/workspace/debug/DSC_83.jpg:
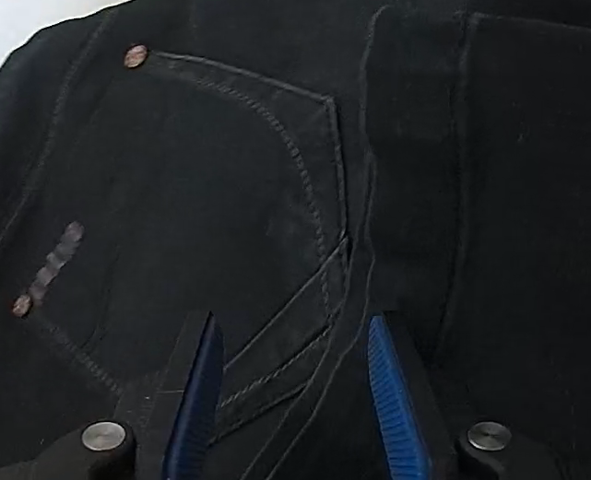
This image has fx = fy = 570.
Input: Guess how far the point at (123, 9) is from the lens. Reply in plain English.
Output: 25.4 cm or so.
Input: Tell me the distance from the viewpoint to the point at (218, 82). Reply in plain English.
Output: Close to 19.9 cm.
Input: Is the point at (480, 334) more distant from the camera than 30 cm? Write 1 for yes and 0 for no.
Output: 0
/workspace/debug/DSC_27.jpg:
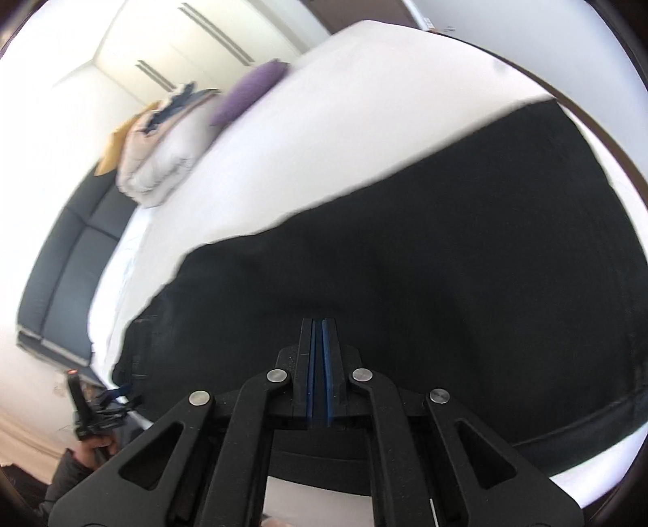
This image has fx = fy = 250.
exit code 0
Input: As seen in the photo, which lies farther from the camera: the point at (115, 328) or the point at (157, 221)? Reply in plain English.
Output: My answer is the point at (157, 221).
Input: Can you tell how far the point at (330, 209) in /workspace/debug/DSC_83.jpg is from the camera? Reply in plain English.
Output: Estimated at 16.1 cm.
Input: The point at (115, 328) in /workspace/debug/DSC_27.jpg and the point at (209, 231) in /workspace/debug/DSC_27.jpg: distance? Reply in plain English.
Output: It comes to 89.1 cm.
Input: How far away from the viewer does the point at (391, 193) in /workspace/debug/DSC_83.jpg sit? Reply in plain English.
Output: The depth is 13.4 cm.
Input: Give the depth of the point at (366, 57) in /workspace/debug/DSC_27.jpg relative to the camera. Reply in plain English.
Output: I'd estimate 50.9 cm.
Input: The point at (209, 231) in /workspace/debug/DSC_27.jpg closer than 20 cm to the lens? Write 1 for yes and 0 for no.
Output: 0
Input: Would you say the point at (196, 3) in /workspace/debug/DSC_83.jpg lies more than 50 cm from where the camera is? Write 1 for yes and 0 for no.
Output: 0
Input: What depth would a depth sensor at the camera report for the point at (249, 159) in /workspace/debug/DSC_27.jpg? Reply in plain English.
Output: Around 58.0 cm.
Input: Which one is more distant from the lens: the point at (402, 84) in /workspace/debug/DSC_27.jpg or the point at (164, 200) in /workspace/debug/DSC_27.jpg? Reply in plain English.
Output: The point at (164, 200) in /workspace/debug/DSC_27.jpg sits farther back.
